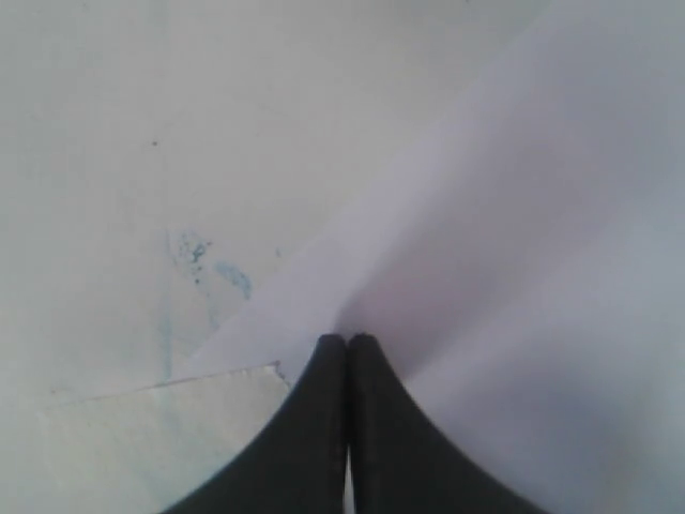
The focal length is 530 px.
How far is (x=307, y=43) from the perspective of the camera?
115 mm

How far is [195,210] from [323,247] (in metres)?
0.029

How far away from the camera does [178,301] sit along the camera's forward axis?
4.59 inches

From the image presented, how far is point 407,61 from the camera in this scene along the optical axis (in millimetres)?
118

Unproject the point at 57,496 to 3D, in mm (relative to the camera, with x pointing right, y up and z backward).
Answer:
(-64, -59, -120)

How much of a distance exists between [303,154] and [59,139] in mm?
51

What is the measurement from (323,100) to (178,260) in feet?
0.156

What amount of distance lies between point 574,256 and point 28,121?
0.409 feet

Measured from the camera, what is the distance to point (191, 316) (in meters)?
0.117

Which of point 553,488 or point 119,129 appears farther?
point 553,488

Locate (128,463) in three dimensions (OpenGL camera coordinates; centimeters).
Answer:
(-4.8, -5.2, -12.0)

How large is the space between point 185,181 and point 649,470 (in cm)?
13.5

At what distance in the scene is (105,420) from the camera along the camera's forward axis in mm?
118

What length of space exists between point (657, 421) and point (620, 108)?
78 mm

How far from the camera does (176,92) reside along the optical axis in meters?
0.113

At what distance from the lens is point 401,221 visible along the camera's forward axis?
0.396ft

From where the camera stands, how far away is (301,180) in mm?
117

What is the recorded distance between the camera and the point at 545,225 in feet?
0.409

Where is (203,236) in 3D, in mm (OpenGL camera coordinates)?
(-30, -1, -116)
